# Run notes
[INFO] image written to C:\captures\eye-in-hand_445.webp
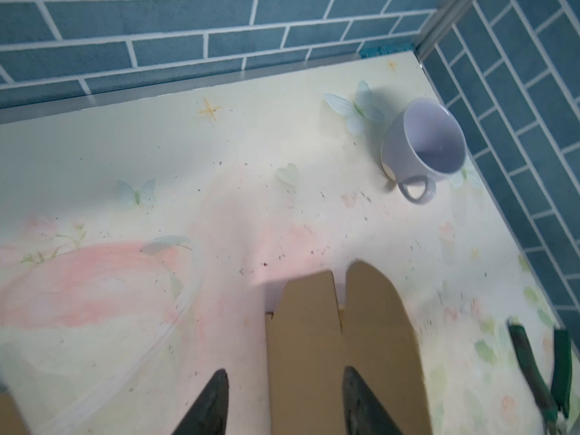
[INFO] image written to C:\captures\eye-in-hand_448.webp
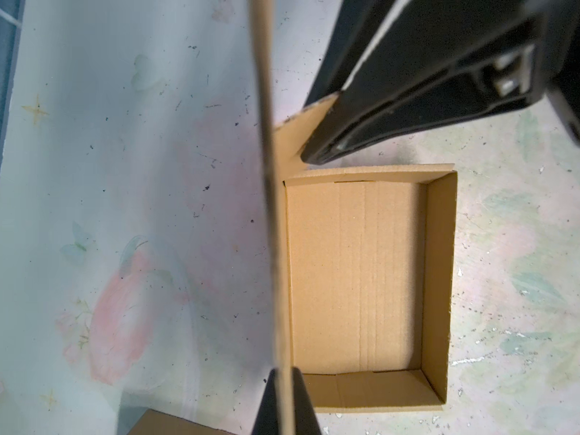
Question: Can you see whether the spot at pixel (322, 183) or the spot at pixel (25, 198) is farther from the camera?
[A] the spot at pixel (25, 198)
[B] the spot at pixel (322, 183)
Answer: A

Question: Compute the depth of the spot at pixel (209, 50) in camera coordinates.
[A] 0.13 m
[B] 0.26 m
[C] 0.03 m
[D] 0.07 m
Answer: B

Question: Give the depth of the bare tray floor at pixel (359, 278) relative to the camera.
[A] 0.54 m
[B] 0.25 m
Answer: B

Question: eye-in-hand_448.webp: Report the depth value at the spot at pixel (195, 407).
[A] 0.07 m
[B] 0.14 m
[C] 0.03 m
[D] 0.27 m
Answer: D

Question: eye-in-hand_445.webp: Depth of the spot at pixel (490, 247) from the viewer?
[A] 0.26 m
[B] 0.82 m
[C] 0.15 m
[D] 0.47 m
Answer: D

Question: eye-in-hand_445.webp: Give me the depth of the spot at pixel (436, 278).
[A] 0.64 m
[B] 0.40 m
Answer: B

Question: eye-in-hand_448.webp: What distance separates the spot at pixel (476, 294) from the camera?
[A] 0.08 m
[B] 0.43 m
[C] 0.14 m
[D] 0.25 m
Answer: D

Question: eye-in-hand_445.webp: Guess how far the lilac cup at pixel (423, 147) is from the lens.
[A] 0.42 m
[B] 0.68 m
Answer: A

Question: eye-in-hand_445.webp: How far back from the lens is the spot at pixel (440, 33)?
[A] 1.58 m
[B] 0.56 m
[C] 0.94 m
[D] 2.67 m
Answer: B

